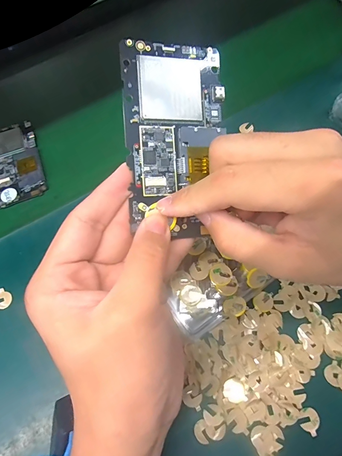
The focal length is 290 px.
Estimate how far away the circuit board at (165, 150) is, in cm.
18.8
